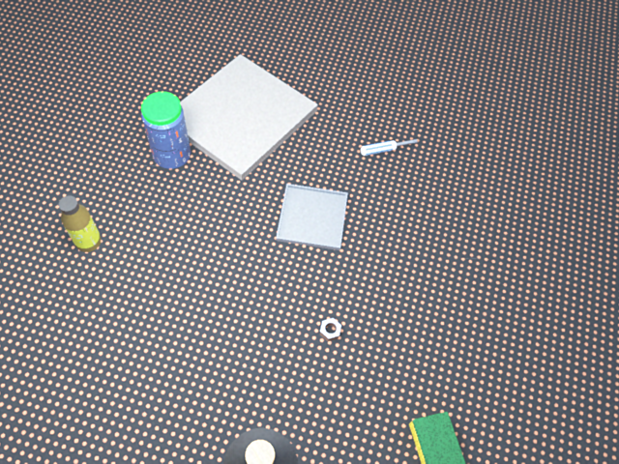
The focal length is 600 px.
1. Need depth of the jar @ (165,130) from the camera. (Unit: cm) Leave out the unit.
107.5
2. Is the box @ (244,115) farther from the camera than the bottle @ (79,224)? Answer yes or no.
Yes.
3. Say which is nearer to the lens: the surface at (6,149) or the surface at (69,366).
surface at (69,366)
4. Estimate the camera's range to the tray @ (312,217). (Unit: cm) Leave out the unit.
114.3
5. Give the depth of the surface at (281,83) relative to the camera. (Unit: cm) Leave out the unit.
128.1
6. how far away is the surface at (222,119) from the camera in this shot
(Unit: cm) Leave out the unit.
122.4
7. Give an estimate of the distance between the tray @ (312,217) and the bottle @ (79,224). (Unit: cm) Leave out the unit.
41.8
8. Camera distance of the surface at (260,420)? (Unit: cm) Leave out the unit.
95.3
